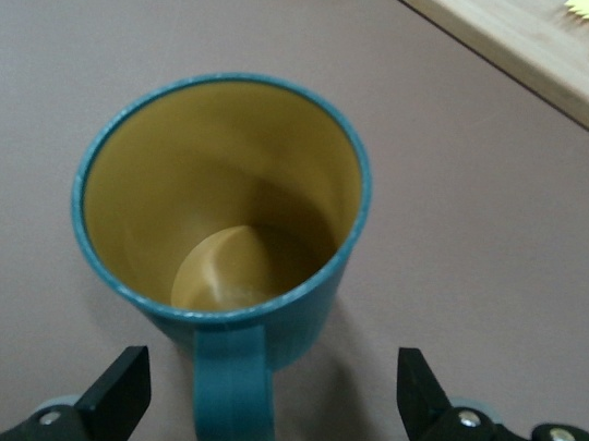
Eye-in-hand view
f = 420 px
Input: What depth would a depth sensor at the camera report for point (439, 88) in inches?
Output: 10.9 in
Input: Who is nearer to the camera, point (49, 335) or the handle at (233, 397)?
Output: The handle at (233, 397)
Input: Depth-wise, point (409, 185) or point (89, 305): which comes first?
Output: Point (89, 305)
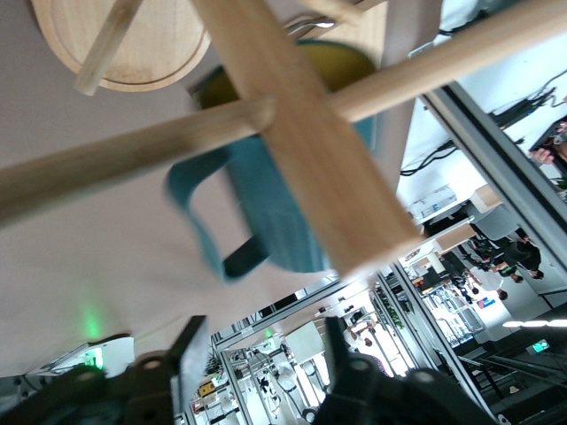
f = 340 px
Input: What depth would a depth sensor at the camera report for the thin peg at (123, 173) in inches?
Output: 2.8 in
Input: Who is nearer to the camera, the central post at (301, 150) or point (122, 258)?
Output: The central post at (301, 150)
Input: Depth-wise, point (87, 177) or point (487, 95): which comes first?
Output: Point (87, 177)
